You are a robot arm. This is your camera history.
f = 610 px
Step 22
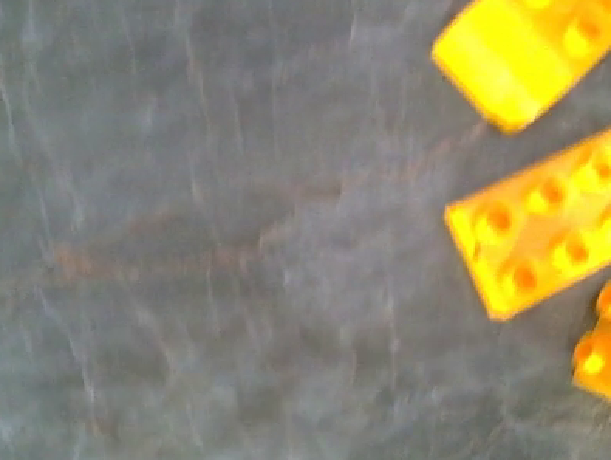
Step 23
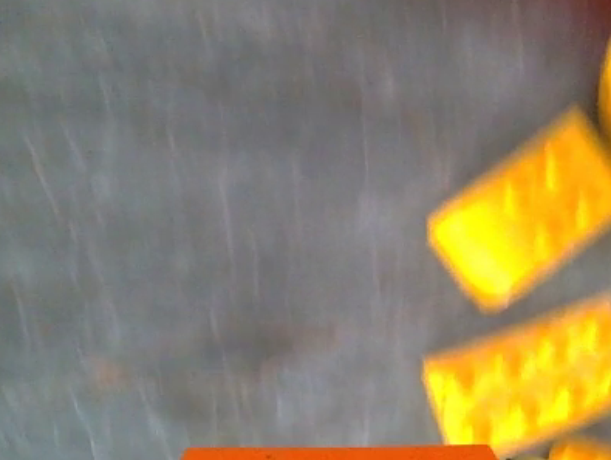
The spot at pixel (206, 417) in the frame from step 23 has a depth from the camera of 7.1 inches.
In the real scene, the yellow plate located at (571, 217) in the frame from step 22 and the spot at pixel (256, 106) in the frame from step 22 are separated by 3.4 inches, point to point.
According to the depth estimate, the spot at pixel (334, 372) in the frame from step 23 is 7.3 inches from the camera.
